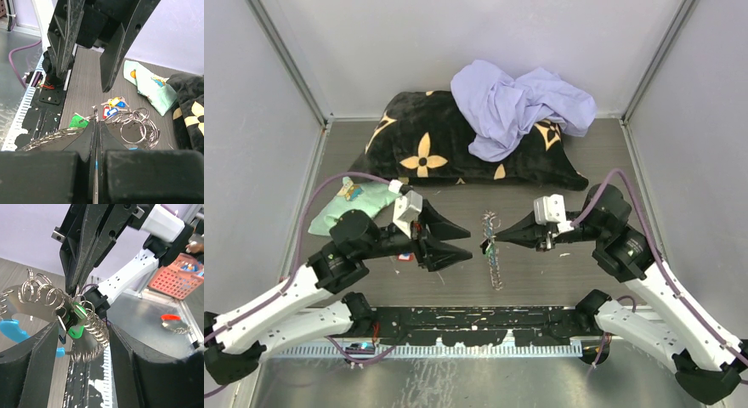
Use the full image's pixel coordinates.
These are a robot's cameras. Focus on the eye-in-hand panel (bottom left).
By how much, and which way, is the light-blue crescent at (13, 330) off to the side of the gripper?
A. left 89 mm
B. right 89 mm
A.
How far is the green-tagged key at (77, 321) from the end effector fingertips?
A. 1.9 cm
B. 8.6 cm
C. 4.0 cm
C.
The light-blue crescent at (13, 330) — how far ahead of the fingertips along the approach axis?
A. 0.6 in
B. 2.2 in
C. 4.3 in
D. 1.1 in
D.
